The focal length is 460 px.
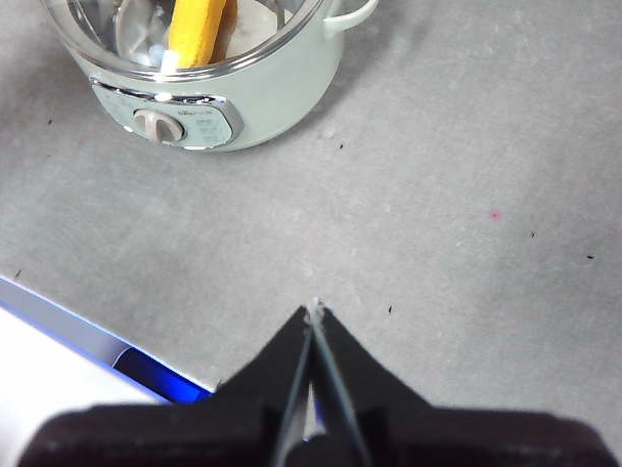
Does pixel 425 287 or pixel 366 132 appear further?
pixel 366 132

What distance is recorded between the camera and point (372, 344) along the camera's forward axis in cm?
40.8

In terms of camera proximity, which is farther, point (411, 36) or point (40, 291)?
point (411, 36)

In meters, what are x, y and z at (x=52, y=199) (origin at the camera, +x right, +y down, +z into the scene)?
(-0.253, -0.034, 0.458)

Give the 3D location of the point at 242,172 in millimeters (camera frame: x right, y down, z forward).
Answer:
(-68, -61, 458)

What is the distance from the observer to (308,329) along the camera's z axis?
0.110 m

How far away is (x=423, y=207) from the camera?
1.438 ft

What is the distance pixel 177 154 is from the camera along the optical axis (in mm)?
466

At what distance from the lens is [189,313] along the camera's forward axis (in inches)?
16.65

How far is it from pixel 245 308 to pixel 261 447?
373 mm

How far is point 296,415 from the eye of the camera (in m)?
0.093

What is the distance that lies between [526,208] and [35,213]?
471 millimetres

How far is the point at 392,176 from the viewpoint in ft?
1.471

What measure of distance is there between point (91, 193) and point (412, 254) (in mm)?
318

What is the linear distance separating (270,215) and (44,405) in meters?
0.258

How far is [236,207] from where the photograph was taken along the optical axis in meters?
0.449

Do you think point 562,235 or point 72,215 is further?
point 72,215
